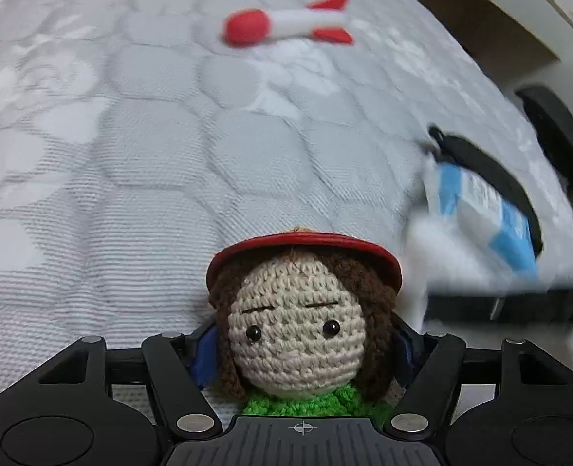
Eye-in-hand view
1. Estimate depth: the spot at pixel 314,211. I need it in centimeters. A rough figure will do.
22 centimeters.
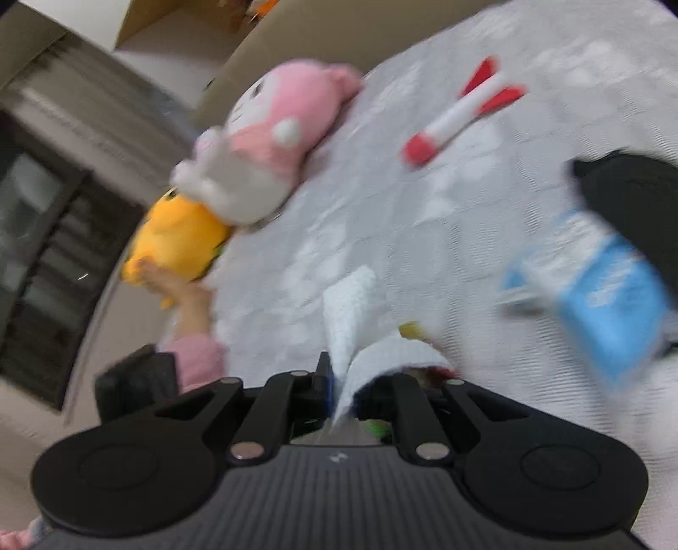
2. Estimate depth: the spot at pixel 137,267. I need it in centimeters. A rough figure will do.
68 centimeters.
